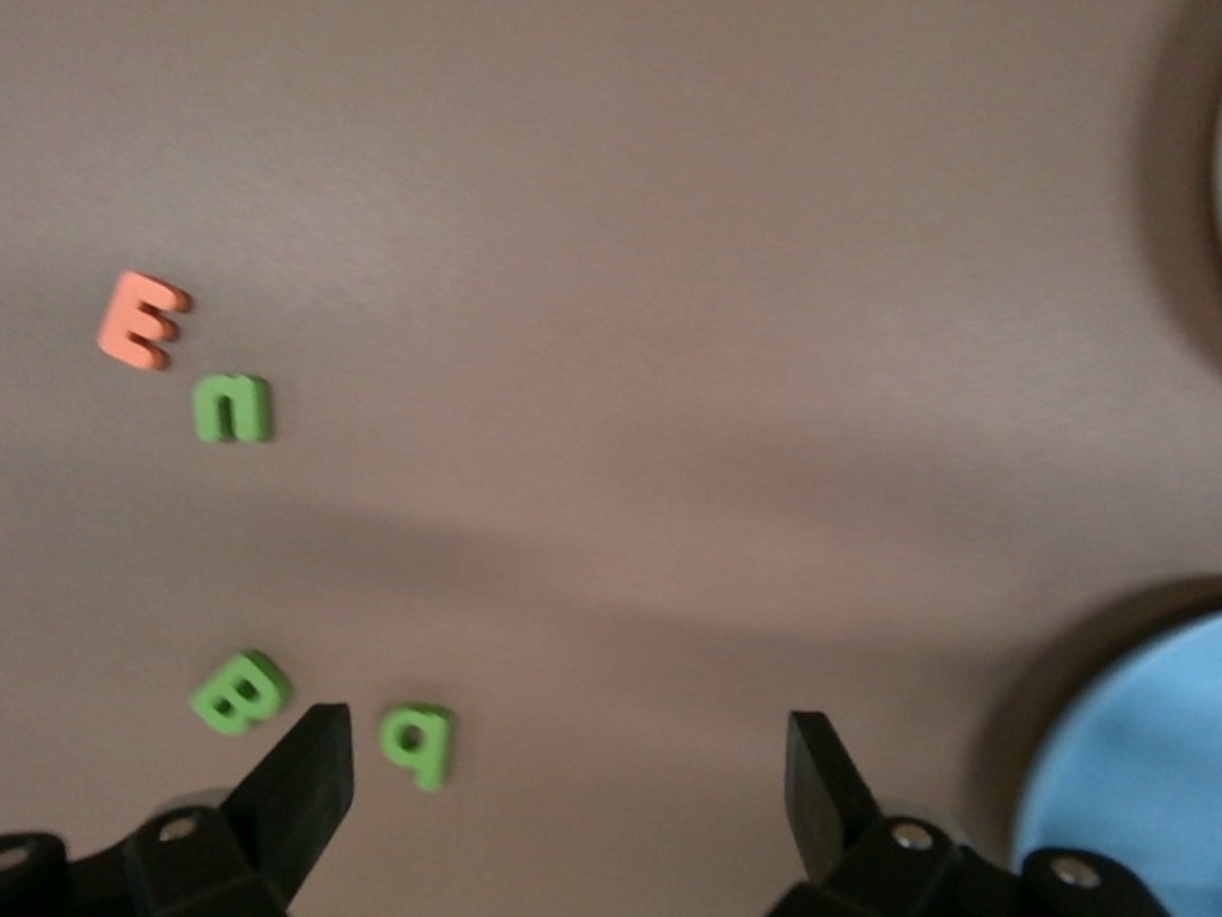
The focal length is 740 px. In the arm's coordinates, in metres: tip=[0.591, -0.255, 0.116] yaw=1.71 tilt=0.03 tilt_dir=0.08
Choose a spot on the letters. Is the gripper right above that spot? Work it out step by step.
Letters: at (231, 405)
Where the gripper would land: (591, 591)
Error right in the picture ~ -0.132 m
Error up in the picture ~ 0.073 m
Picture right, in the arm's axes = (cos(yaw), sin(yaw)) = (cos(1.71), sin(1.71)) = (-0.139, 0.990)
Picture up, in the arm's axes = (-sin(yaw), cos(yaw)) = (-0.990, -0.139)
Move = error right * picture right + error up * picture up = -0.132 * (-0.139, 0.990) + 0.073 * (-0.990, -0.139) = (-0.054, -0.141) m
New position = tip + move = (0.591, -0.255) + (-0.054, -0.141) = (0.537, -0.396) m
Distance to move = sqrt((-0.054)**2 + (-0.141)**2) = 0.151 m
Lined up (within 0.02 m)? 0.151 >= 0.02, so no
